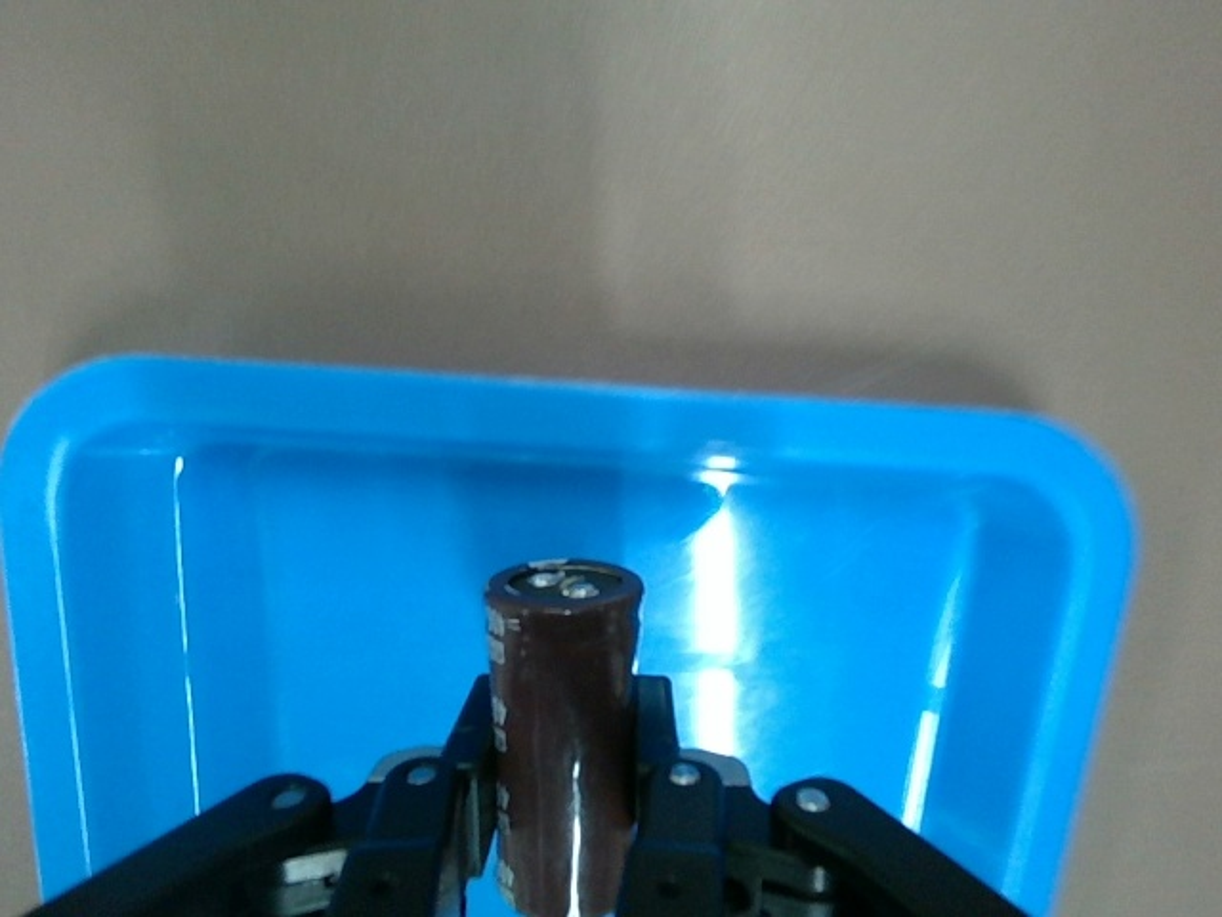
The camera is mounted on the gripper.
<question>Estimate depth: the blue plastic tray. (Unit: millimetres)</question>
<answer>about 196 millimeters</answer>
